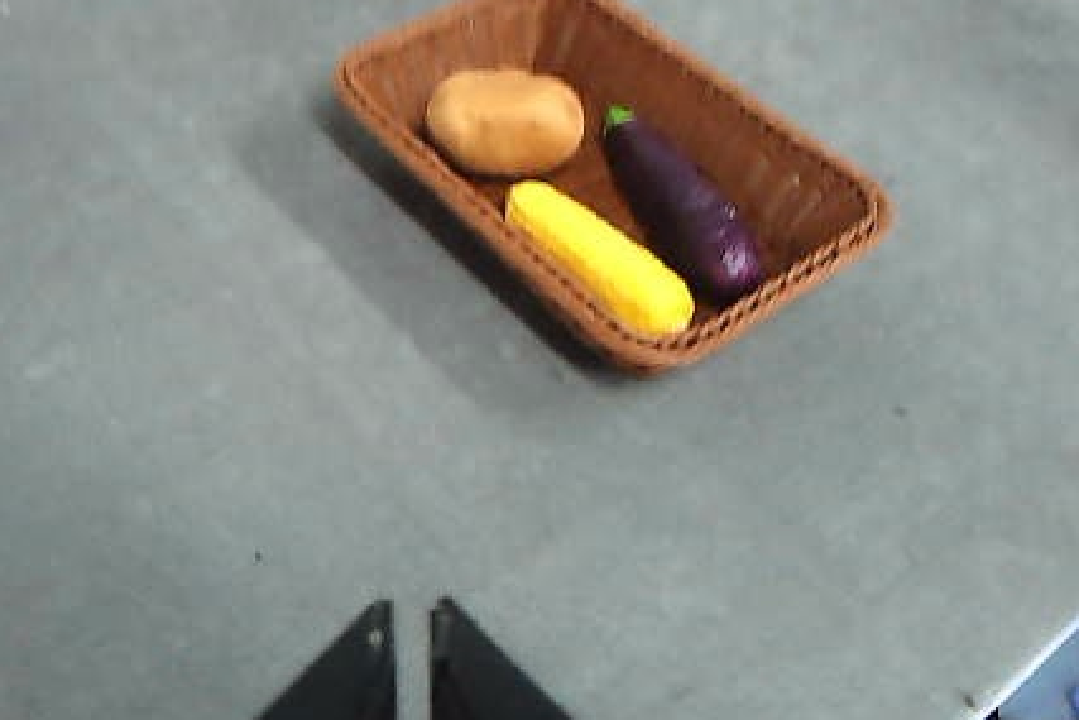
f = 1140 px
- From this photo, how wide is the potato located at <501, 120>?
- about 6.7 cm
- Does the long yellow vegetable located at <595, 253> stretch wider than 5 cm?
- nope
- From where this photo was taken, how far away is the purple eggplant located at <683, 208>?
- about 64.7 cm
- Find the depth of the basket located at <766, 296>.
- about 57.6 cm
- What's the span of the potato located at <501, 120> along its longest direction?
- about 9.8 cm
